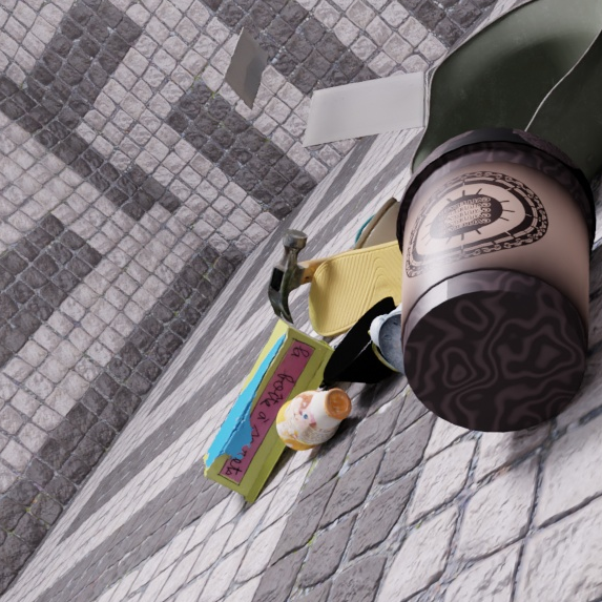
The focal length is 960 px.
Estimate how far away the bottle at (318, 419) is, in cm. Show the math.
Opposite edges: (276, 416), (348, 416)
Physical size ≈ 8.4 cm
Apparent size = 348 - 276 = 72 px
Distance = focal length * physical size / apparent size = 960 * 8.4 / 72 = 112.0 cm
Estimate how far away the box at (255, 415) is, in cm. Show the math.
Opposite edges: (307, 335), (225, 486)
Physical size ≈ 22.5 cm
Apparent size = sqrt((307 - 225)^2 + (486 - 335)^2) = 172 px
Distance = focal length * physical size / apparent size = 960 * 22.5 / 172 = 125.6 cm
